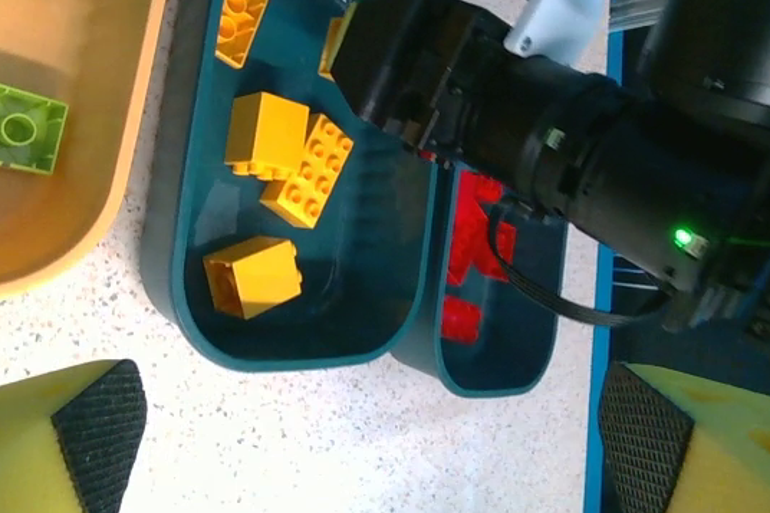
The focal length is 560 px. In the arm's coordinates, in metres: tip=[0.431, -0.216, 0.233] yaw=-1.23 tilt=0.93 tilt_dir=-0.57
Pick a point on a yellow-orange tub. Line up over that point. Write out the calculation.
Yellow-orange tub: at (105, 173)
Where the gripper would land: (13, 277)
Offset right in the image ≈ 0.017 m
Offset up in the image ≈ 0.044 m
Image right, in the arm's axes = (cos(yaw), sin(yaw)) = (cos(-1.23), sin(-1.23)) = (0.334, -0.942)
Image up, in the arm's axes = (-sin(yaw), cos(yaw)) = (0.942, 0.334)
Move = offset right × image right + offset up × image up = 0.017 × (0.334, -0.942) + 0.044 × (0.942, 0.334) = (0.047, -0.001) m
New position = tip + move = (0.431, -0.216) + (0.047, -0.001) = (0.478, -0.217) m
Length of the move = √(0.047² + (-0.001)²) = 0.047 m
Lined up before moving (within 0.02 m)? 0.047 ≥ 0.02, so no
